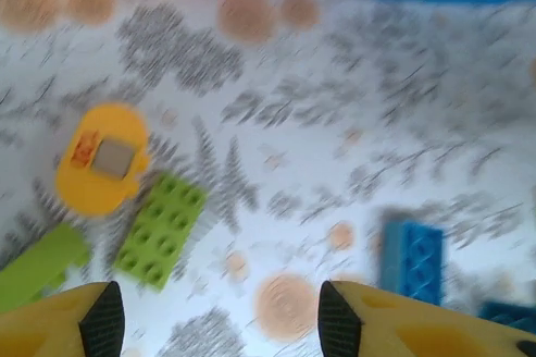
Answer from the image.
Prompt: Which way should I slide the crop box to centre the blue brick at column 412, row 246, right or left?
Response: right

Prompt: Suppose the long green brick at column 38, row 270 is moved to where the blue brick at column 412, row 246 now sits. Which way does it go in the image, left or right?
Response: right

